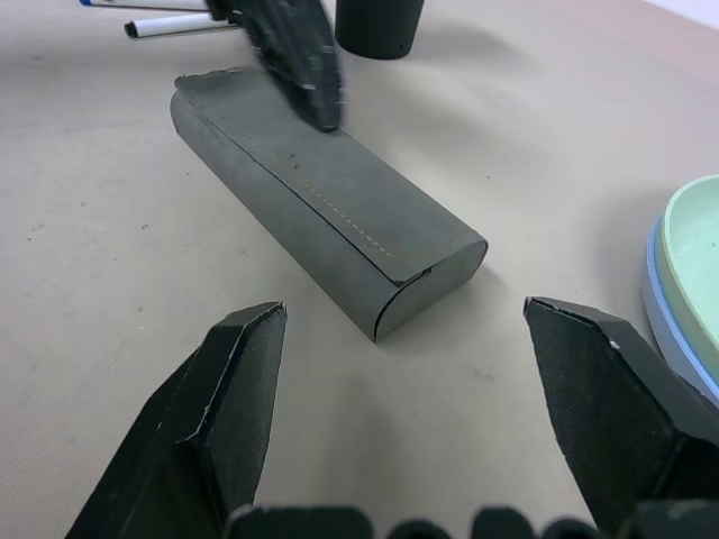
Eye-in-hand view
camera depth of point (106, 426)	0.128m.
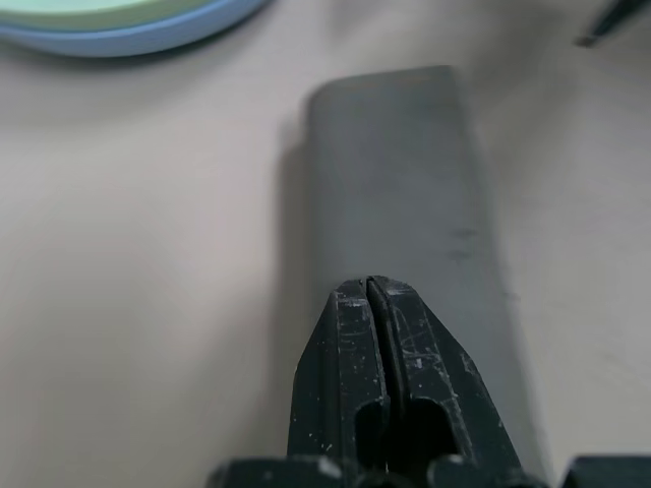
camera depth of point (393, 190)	0.110m.
